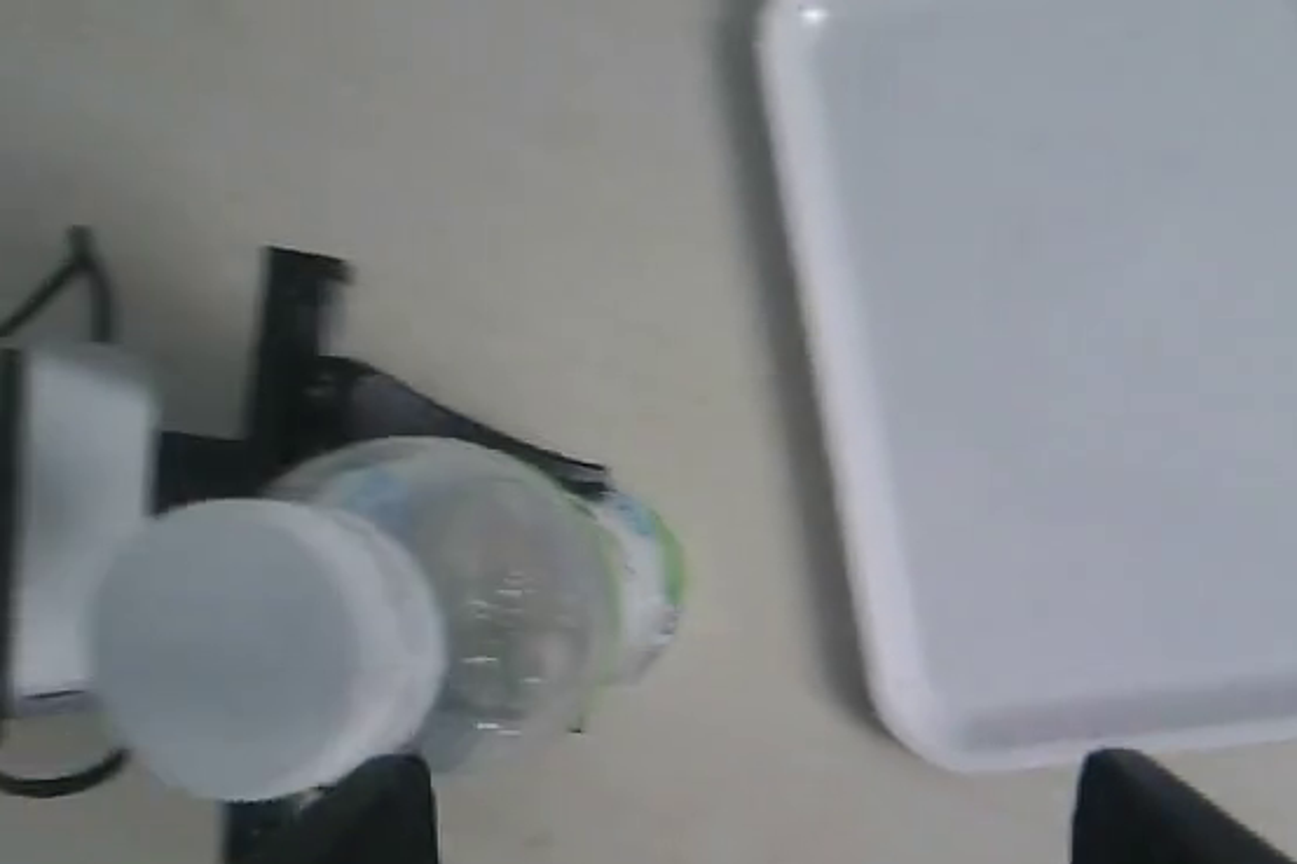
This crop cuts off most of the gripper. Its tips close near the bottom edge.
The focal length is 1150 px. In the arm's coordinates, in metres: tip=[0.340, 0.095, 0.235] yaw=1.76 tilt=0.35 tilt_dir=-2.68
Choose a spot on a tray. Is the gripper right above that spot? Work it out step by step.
Tray: pixel (1148, 396)
Going straight down, the gripper lands at: (810, 605)
Gap right in the image ~ 0.106 m
Gap up in the image ~ 0.069 m
Image right, in the arm's axes = (cos(yaw), sin(yaw)) = (cos(1.76), sin(1.76)) = (-0.188, 0.982)
Image up, in the arm's axes = (-sin(yaw), cos(yaw)) = (-0.982, -0.188)
Move = gap right * image right + gap up * image up = 0.106 * (-0.188, 0.982) + 0.069 * (-0.982, -0.188) = (-0.088, 0.091) m
Target = tip + move = (0.340, 0.095) + (-0.088, 0.091) = (0.252, 0.186) m
Length of the move = sqrt((-0.088)**2 + 0.091**2) = 0.127 m
Lined up (within 0.02 m)? 0.127 >= 0.02, so no
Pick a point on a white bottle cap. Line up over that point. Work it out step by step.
White bottle cap: pixel (268, 633)
Going straight down, the gripper lands at: (810, 605)
Gap right in the image ~ -0.064 m
Gap up in the image ~ 0.017 m, after correcting for the viewing angle (in raw pixels, the point is below the landing spot)
Image right, in the arm's axes = (cos(yaw), sin(yaw)) = (cos(1.76), sin(1.76)) = (-0.188, 0.982)
Image up, in the arm's axes = (-sin(yaw), cos(yaw)) = (-0.982, -0.188)
Move = gap right * image right + gap up * image up = -0.064 * (-0.188, 0.982) + 0.017 * (-0.982, -0.188) = (-0.005, -0.066) m
Target = tip + move = (0.340, 0.095) + (-0.005, -0.066) = (0.335, 0.029) m
Length of the move = sqrt((-0.005)**2 + (-0.066)**2) = 0.066 m
Already lined up (within 0.02 m)? 0.066 >= 0.02, so no
